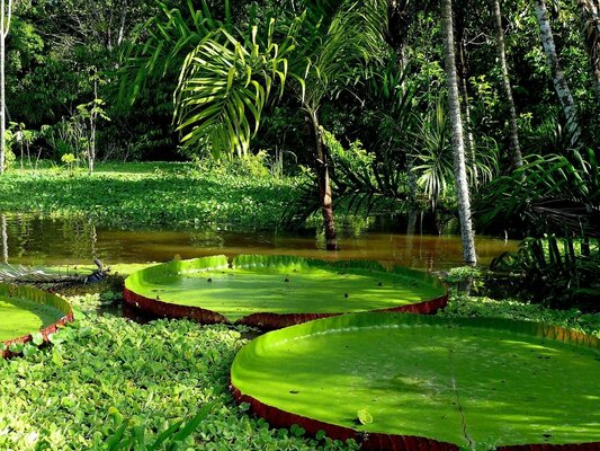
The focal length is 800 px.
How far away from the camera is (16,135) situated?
1914cm

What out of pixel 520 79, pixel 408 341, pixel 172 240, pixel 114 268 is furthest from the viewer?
pixel 520 79

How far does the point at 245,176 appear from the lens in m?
15.0

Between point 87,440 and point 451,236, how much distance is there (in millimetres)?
7203

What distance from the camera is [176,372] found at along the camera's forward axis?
3.78 meters

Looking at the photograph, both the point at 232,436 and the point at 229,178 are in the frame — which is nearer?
the point at 232,436

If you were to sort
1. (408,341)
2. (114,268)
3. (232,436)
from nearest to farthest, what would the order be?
(232,436), (408,341), (114,268)

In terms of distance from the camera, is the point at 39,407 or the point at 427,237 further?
the point at 427,237

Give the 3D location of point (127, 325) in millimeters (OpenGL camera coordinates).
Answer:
(-1003, -580, -4628)

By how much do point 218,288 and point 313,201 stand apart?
3391mm

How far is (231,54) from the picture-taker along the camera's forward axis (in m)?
7.06

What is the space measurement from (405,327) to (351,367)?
2.61ft

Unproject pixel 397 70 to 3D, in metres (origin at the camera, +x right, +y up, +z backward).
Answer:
(1.20, 1.90, -9.78)

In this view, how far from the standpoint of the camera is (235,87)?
701cm

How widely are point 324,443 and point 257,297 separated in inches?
93.9

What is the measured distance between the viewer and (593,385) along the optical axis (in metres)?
3.41

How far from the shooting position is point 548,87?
13.2 m

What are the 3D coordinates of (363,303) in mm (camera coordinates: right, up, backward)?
(399, -495, -5047)

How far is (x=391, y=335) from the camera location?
13.8 feet

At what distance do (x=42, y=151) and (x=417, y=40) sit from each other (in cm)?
1457

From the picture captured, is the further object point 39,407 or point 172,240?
point 172,240

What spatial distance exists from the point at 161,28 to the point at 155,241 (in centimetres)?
241

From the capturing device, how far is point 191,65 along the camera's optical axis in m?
8.11
